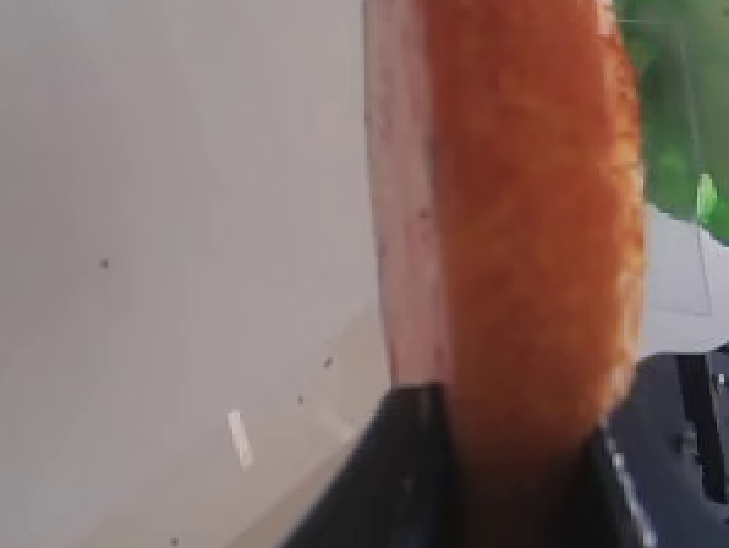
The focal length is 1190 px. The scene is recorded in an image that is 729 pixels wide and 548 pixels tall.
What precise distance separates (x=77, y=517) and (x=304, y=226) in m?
0.07

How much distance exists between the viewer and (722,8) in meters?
0.27

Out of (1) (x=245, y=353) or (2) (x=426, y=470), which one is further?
(1) (x=245, y=353)

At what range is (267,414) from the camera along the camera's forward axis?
238 millimetres

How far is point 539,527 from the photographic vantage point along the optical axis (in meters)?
0.11

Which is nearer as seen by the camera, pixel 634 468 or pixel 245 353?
pixel 634 468

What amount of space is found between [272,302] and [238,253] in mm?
13

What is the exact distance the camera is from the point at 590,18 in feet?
0.31

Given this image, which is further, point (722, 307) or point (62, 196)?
point (722, 307)

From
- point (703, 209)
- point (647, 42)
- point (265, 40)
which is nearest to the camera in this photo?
point (265, 40)

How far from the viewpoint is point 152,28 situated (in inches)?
7.97

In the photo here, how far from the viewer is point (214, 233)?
22.0cm

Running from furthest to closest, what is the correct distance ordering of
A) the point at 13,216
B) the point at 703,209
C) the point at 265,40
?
the point at 703,209 > the point at 265,40 > the point at 13,216

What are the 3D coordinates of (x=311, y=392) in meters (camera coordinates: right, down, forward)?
(-0.010, 0.023, 0.245)

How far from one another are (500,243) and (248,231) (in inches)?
5.31

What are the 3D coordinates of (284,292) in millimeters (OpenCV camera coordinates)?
(-15, 3, 235)

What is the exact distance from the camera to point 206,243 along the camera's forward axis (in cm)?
21.9

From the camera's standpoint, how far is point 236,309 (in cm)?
22.7

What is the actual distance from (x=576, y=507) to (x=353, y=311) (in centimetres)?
14.6

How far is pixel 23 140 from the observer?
191mm

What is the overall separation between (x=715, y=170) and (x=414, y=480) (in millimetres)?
224

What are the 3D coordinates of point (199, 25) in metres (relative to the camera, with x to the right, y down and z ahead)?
(-0.028, -0.043, 0.209)
